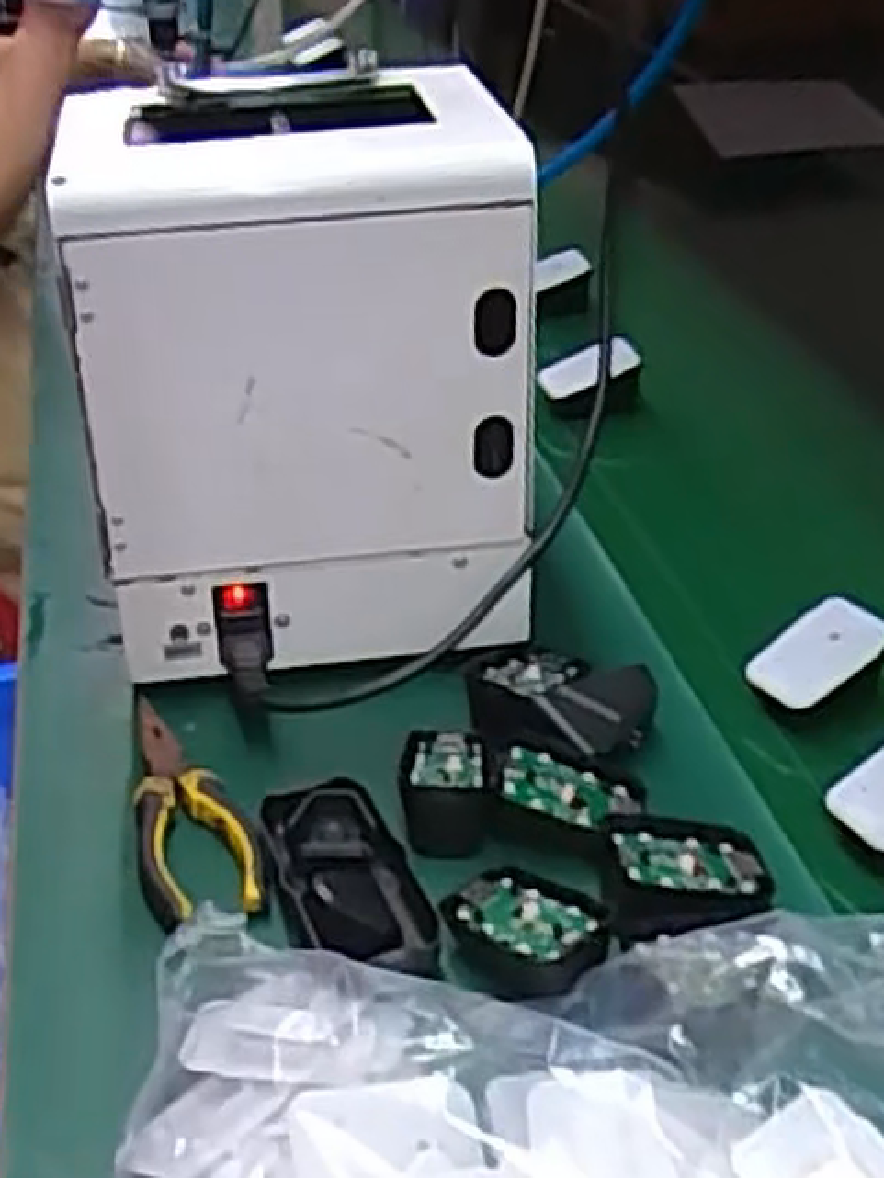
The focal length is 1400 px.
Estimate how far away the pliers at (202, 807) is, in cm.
64.9
